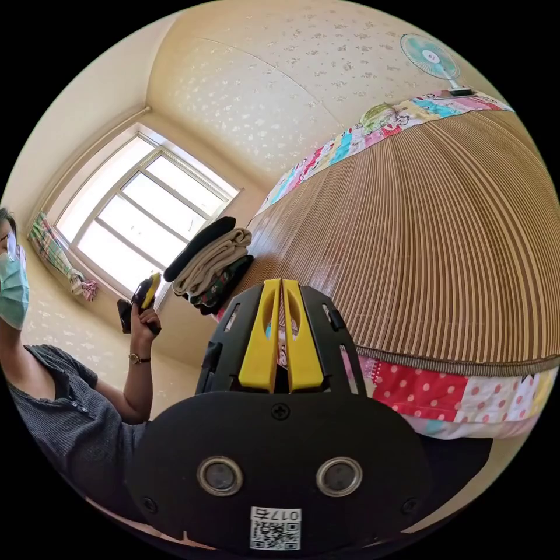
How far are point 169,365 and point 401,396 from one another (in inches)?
71.49

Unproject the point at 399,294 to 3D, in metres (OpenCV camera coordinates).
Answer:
(0.146, 0.010, 0.168)

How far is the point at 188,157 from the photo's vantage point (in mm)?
1492

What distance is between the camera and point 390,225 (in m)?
0.23

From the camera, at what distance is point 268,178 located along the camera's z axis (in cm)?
175.1

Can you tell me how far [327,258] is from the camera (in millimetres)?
322

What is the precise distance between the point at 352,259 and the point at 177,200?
6.982 ft

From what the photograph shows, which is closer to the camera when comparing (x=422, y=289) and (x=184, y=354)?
(x=422, y=289)

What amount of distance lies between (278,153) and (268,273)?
63.48 inches

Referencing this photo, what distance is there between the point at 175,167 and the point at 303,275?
7.944 feet

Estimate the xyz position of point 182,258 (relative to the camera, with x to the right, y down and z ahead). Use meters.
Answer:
(-0.346, -0.096, 0.516)

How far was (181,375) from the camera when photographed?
125.3 cm

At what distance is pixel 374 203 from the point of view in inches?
11.71

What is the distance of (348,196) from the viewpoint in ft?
1.31

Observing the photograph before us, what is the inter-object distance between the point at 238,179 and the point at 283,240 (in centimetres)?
176.5

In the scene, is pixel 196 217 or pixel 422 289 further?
pixel 196 217

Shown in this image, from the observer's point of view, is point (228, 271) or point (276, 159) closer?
point (228, 271)

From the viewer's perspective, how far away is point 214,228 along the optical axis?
554mm

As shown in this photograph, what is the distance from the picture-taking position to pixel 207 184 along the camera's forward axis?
1740mm

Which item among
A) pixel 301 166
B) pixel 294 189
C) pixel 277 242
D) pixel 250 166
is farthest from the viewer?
pixel 250 166

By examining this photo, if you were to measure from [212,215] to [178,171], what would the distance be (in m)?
0.82

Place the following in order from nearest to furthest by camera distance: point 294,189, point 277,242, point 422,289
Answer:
1. point 422,289
2. point 277,242
3. point 294,189

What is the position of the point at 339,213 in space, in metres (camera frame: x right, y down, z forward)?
(0.154, -0.186, 0.381)
